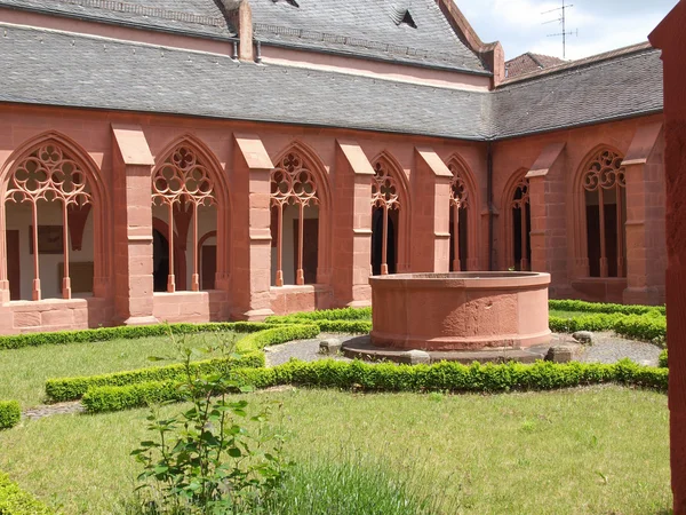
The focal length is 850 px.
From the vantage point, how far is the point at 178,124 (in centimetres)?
1805

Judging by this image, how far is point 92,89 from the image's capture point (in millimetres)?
17359

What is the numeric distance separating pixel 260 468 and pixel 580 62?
2149 cm

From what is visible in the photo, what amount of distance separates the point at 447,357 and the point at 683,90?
9076 millimetres

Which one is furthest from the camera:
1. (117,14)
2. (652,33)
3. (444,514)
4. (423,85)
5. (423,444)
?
(423,85)

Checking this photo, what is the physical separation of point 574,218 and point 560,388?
11.8 metres

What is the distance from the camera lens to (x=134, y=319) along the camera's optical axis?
16875 mm

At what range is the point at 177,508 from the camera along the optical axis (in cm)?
436

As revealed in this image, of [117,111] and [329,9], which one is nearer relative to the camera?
[117,111]

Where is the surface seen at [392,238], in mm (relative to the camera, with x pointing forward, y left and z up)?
(30062, -1761, 668)

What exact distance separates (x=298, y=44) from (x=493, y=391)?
1524 cm

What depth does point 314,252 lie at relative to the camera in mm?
26938

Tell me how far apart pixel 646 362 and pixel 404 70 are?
15.5 metres

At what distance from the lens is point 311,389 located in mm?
10078

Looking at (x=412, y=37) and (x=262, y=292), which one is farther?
(x=412, y=37)

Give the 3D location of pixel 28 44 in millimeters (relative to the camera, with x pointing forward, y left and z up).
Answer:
(17922, 6650, 4501)

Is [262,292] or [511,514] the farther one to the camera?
[262,292]

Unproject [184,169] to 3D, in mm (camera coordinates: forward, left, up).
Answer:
(18297, 3413, 1885)

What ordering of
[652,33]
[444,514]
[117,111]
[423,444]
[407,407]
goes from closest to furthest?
[652,33] < [444,514] < [423,444] < [407,407] < [117,111]

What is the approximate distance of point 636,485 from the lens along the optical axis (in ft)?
19.4

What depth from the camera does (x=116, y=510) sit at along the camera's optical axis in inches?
194

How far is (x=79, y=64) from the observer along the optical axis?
1806 centimetres

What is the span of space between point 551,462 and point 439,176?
49.6 feet
